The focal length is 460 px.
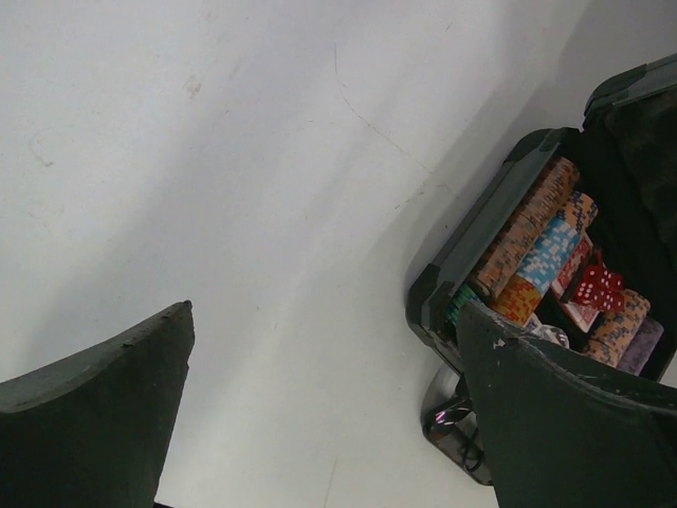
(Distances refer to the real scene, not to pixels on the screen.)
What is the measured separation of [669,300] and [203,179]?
19.30 inches

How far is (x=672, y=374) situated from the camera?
0.616 metres

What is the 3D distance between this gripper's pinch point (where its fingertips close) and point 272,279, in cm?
17.3

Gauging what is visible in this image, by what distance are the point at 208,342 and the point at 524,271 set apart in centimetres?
26.5

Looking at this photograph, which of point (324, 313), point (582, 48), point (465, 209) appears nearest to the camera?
point (324, 313)

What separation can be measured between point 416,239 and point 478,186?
8.0 cm

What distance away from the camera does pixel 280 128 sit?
12.06 inches

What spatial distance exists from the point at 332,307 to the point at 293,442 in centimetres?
10.7

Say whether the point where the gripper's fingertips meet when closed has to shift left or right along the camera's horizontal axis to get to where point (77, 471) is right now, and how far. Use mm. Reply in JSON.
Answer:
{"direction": "left", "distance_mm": 42}

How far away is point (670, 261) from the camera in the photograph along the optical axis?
47.0 cm

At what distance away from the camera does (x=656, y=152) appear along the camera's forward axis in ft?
1.270

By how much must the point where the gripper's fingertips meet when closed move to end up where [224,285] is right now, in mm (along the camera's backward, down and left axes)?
(-152, 1, 71)

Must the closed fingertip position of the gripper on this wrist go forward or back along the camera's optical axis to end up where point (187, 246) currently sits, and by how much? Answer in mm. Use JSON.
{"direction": "forward", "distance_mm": 137}

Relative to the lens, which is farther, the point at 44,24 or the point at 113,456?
the point at 44,24

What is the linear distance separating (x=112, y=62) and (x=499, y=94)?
310mm

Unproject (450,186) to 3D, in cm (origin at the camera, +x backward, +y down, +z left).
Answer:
(-38.6, -5.7, -9.4)

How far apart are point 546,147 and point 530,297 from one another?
4.95 inches

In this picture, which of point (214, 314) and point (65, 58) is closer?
point (65, 58)

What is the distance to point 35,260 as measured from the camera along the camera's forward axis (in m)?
0.246

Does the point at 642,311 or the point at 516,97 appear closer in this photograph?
the point at 516,97

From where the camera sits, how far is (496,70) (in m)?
0.397

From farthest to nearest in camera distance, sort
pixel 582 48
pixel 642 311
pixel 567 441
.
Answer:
pixel 642 311, pixel 582 48, pixel 567 441

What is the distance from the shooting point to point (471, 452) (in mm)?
418

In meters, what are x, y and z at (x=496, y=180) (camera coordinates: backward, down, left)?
(-0.394, -0.063, -0.135)

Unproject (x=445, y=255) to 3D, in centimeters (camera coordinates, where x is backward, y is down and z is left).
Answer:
(-36.9, 0.1, -8.6)

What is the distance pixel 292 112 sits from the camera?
0.309 metres

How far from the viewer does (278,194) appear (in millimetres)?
312
